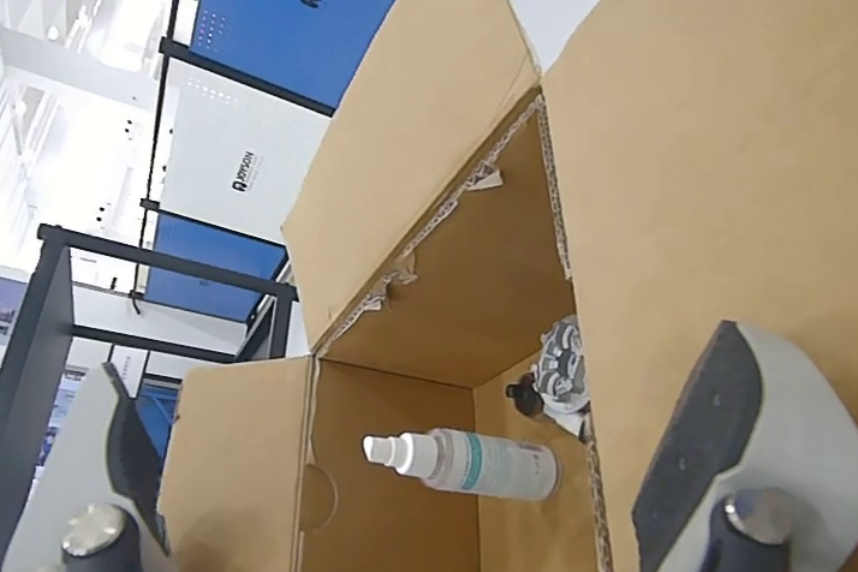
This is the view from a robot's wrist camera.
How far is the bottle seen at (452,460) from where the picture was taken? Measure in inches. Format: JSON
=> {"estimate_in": 14.1}
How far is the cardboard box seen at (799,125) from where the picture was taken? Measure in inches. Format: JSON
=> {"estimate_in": 5.2}
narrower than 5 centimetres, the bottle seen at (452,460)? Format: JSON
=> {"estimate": true}
